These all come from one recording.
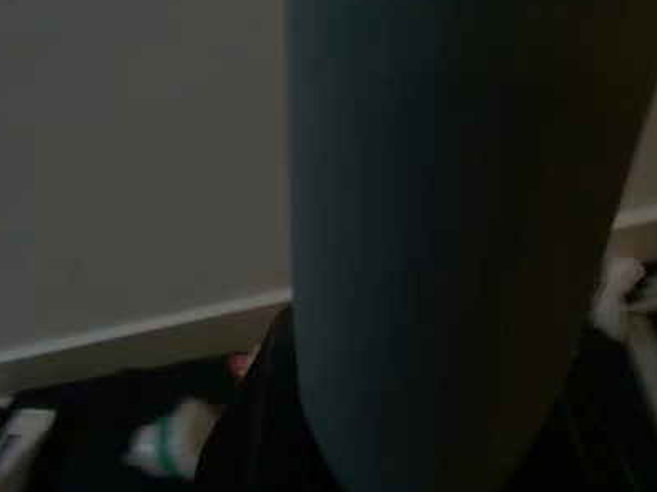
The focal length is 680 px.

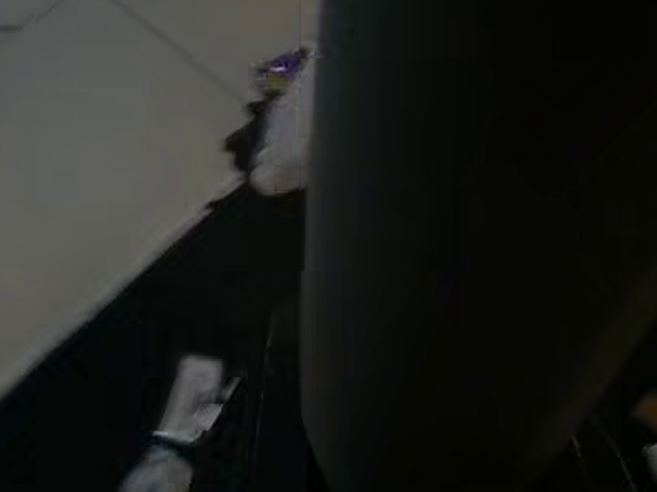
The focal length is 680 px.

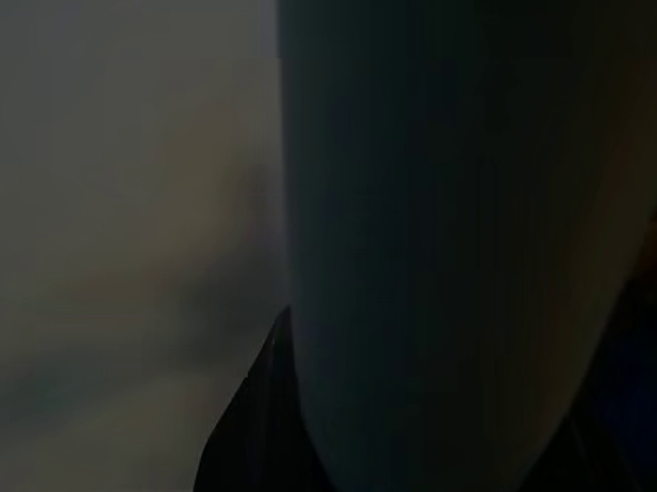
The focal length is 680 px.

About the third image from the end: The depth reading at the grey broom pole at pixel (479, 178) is 0.05 m.
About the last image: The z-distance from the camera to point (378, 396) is 0.06 m.
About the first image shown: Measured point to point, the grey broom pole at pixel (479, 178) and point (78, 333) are 0.79 m apart.
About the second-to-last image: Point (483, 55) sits 0.04 m from the camera.
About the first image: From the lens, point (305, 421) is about 0.07 m away.
